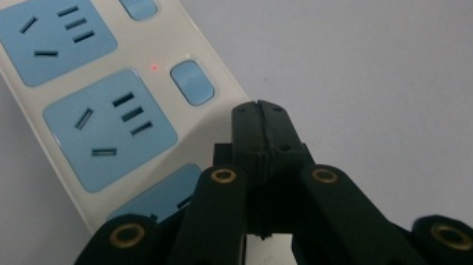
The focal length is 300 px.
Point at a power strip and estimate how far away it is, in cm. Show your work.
Location: (125, 87)
Edges: (31, 125), (199, 31)
Size in pixels = sqrt((199 - 31)^2 + (125 - 31)^2) = 193 px
Actual size: about 7.0 cm
Depth = focal length * actual size / size in pixels = 300 * 7.0 / 193 = 10.9 cm
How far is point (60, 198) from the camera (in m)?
0.119
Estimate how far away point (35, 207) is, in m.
0.117
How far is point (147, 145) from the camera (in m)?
0.105
